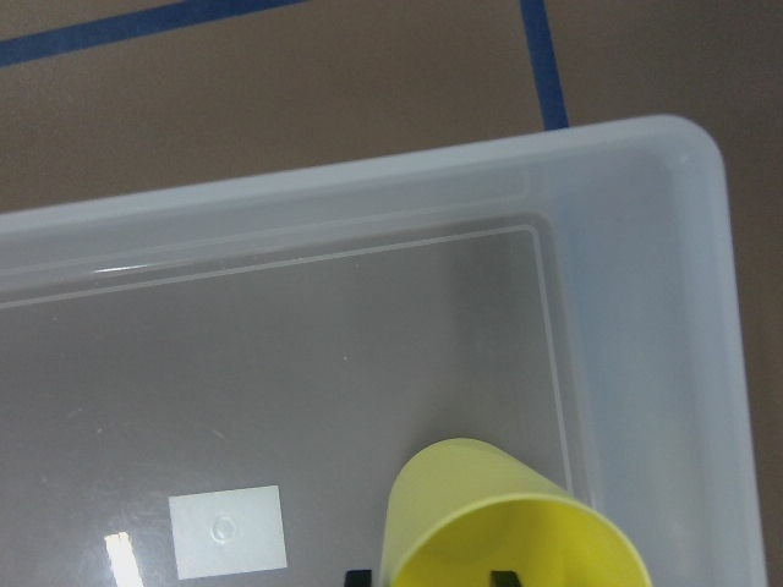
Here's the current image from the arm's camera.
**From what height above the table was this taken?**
Around 23.6 centimeters.

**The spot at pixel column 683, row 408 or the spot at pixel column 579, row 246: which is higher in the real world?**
The spot at pixel column 683, row 408.

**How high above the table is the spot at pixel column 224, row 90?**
Around 0.0 centimeters.

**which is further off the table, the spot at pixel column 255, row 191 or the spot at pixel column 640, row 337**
The spot at pixel column 255, row 191.

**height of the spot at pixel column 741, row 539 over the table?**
Around 9.1 centimeters.

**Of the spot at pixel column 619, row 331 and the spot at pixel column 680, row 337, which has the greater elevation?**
The spot at pixel column 680, row 337.

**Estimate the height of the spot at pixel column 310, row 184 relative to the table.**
Around 9.6 centimeters.

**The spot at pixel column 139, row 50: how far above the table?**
Around 0.0 centimeters.

